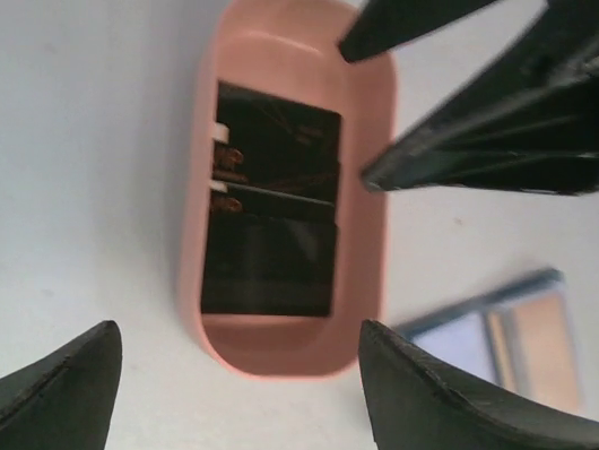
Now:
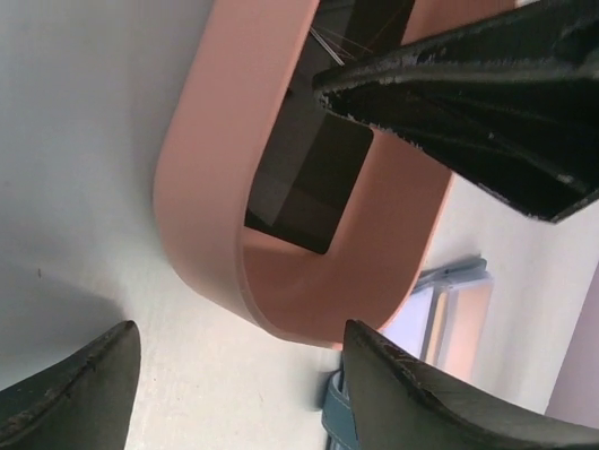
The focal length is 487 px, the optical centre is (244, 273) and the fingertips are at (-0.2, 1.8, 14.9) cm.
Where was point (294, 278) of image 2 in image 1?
[311, 338]
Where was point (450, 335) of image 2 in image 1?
[521, 351]
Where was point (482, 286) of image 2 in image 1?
[545, 297]
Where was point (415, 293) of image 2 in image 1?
[452, 322]
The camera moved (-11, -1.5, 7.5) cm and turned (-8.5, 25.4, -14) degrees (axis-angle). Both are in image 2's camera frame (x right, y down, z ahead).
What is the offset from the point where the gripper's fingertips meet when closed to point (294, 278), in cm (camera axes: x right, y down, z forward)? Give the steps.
Same point in image 1: (311, 338)
Lens distortion: small
Without the rotation = (311, 338) rotated by (8.5, -25.4, 14) degrees = (82, 253)
Parallax in x = 82 - 294 = -212 px
Pixels from centre = 82 - 244 = -162 px
Depth = (focal length * move right - pixels from centre * move ahead) / parallax = (487 * (-11) - (-162) * 7.5) / (-212) = (-5357 - (-1215)) / (-212) = -4142 / (-212) = 19.5 cm
Right of the camera = (x - centre x) * depth / focal length = (294 - 244) * 19.5 / 487 = 2.0 cm
Down from the camera = (y - centre y) * depth / focal length = (278 - 273) * 19.5 / 487 = 0.2 cm
Offset = (right, down, depth) - fingertips = (2.0, 0.2, 19.5) - (-0.2, 1.8, 14.9) = (2.2, -1.6, 4.6) cm
Between the fingers? no
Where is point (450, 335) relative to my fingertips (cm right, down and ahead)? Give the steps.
Same point in image 1: (521, 351)
Lens distortion: small
Without the rotation = (521, 351) rotated by (8.5, -25.4, 14) degrees = (265, 304)
Parallax in x = 265 - 450 = -185 px
Pixels from centre = 265 - 244 = 21 px
Depth = (focal length * move right - pixels from centre * move ahead) / parallax = (487 * (-11) - 21 * 7.5) / (-185) = (-5357 - 157.5) / (-185) = -5514.5 / (-185) = 29.8 cm
Right of the camera = (x - centre x) * depth / focal length = (450 - 244) * 29.8 / 487 = 12.6 cm
Down from the camera = (y - centre y) * depth / focal length = (335 - 273) * 29.8 / 487 = 3.8 cm
Offset = (right, down, depth) - fingertips = (12.6, 3.8, 29.8) - (-0.2, 1.8, 14.9) = (12.8, 2.0, 14.9) cm
Between the fingers? no
